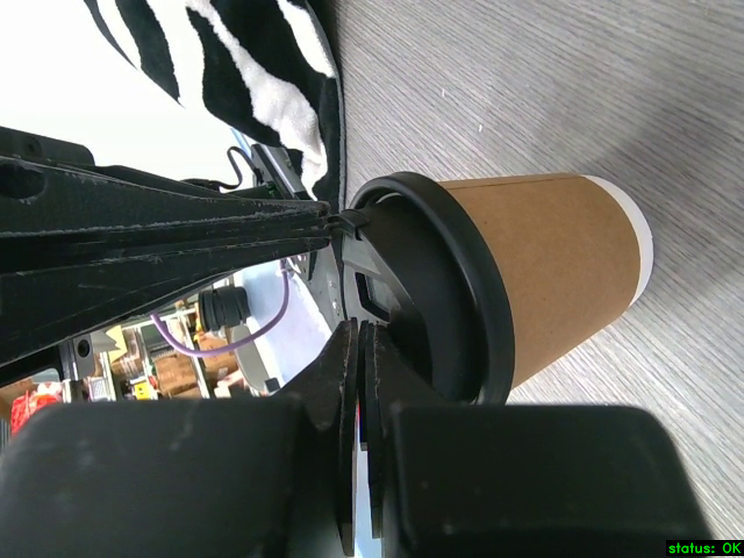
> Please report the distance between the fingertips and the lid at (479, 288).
Approximately 4.7 cm.
